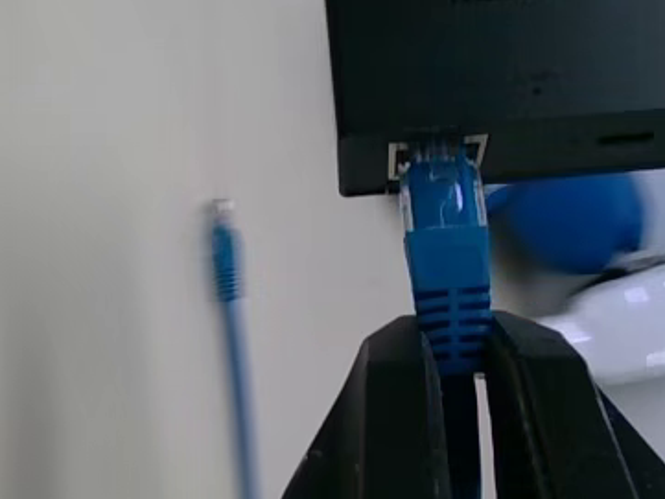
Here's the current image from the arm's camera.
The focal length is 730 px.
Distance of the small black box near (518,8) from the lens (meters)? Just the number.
0.102

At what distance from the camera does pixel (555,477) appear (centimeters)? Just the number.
6.3

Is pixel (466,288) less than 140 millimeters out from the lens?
Yes

